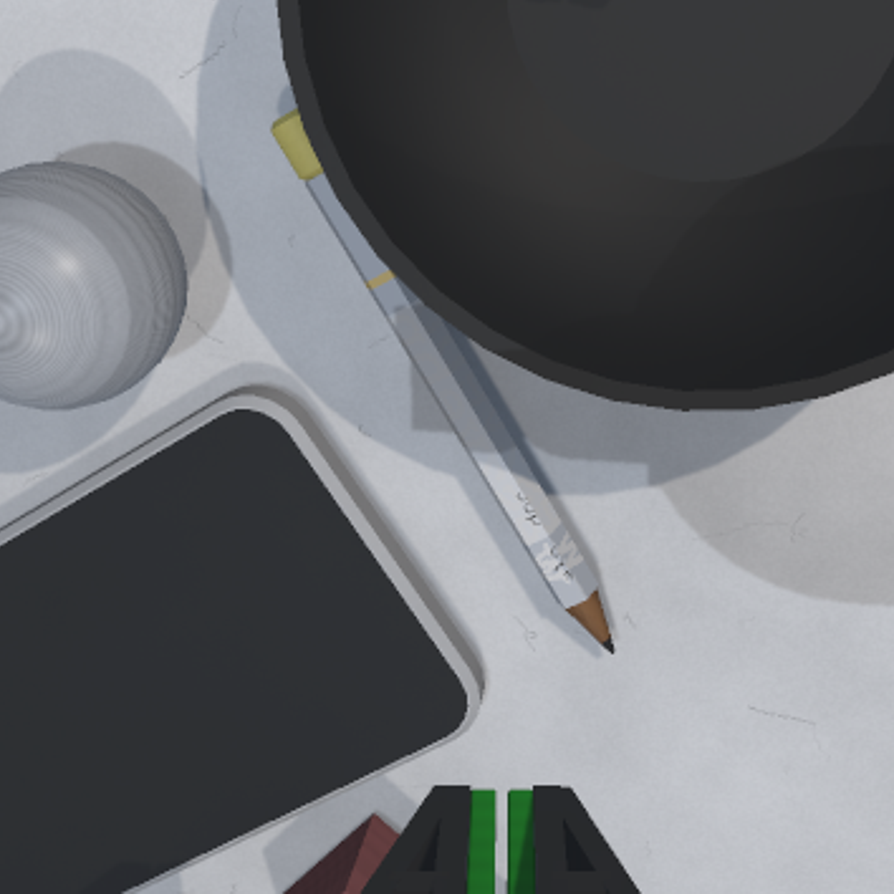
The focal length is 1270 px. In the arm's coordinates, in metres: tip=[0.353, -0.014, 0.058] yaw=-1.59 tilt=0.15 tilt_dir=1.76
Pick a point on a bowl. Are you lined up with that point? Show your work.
Bowl: at (723, 11)
Spot straight below the gripper: (607, 379)
Error right in the image ≈ 0.016 m
Error up in the image ≈ 0.062 m
Image right, in the arm's axes = (cos(yaw), sin(yaw)) = (cos(-1.59), sin(-1.59)) = (-0.019, -1.000)
Image up, in the arm's axes = (-sin(yaw), cos(yaw)) = (1.000, -0.019)
Move = error right × image right + error up × image up = 0.016 × (-0.019, -1.000) + 0.062 × (1.000, -0.019) = (0.062, -0.017) m
Target = tip + move = (0.353, -0.014) + (0.062, -0.017) = (0.415, -0.031) m
Distance to move = √(0.062² + (-0.017)²) = 0.064 m
Lined up (within 0.02 m)? 0.064 ≥ 0.02, so no
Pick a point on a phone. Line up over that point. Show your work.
Phone: at (107, 680)
Spot straight below the gripper: (607, 379)
Error right in the image ≈ -0.092 m
Error up in the image ≈ -0.063 m
Image right, in the arm's axes = (cos(yaw), sin(yaw)) = (cos(-1.59), sin(-1.59)) = (-0.019, -1.000)
Image up, in the arm's axes = (-sin(yaw), cos(yaw)) = (1.000, -0.019)
Move = error right × image right + error up × image up = -0.092 × (-0.019, -1.000) + (-0.063) × (1.000, -0.019) = (-0.061, 0.093) m
Target = tip + move = (0.353, -0.014) + (-0.061, 0.093) = (0.292, 0.079) m
Distance to move = √((-0.061)² + 0.093²) = 0.111 m
Lined up to begin with (within 0.02 m)? 0.111 ≥ 0.02, so no
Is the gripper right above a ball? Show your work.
Ball: at (54, 286)
Spot straight below the gripper: (607, 379)
Error right in the image ≈ -0.079 m
Error up in the image ≈ 0.022 m
Image right, in the arm's axes = (cos(yaw), sin(yaw)) = (cos(-1.59), sin(-1.59)) = (-0.019, -1.000)
Image up, in the arm's axes = (-sin(yaw), cos(yaw)) = (1.000, -0.019)
Move = error right × image right + error up × image up = -0.079 × (-0.019, -1.000) + 0.022 × (1.000, -0.019) = (0.024, 0.079) m
Target = tip + move = (0.353, -0.014) + (0.024, 0.079) = (0.377, 0.065) m
Distance to move = √(0.024² + 0.079²) = 0.083 m
Lined up (within 0.02 m)? 0.083 ≥ 0.02, so no
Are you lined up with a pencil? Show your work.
Pencil: at (458, 400)
Spot straight below the gripper: (607, 379)
Error right in the image ≈ -0.025 m
Error up in the image ≈ -0.002 m
Image right, in the arm's axes = (cos(yaw), sin(yaw)) = (cos(-1.59), sin(-1.59)) = (-0.019, -1.000)
Image up, in the arm's axes = (-sin(yaw), cos(yaw)) = (1.000, -0.019)
Move = error right × image right + error up × image up = -0.025 × (-0.019, -1.000) + (-0.002) × (1.000, -0.019) = (-0.002, 0.025) m
Target = tip + move = (0.353, -0.014) + (-0.002, 0.025) = (0.351, 0.011) m
Distance to move = √((-0.002)² + 0.025²) = 0.025 m
Lined up (within 0.02 m)? 0.025 ≥ 0.02, so no
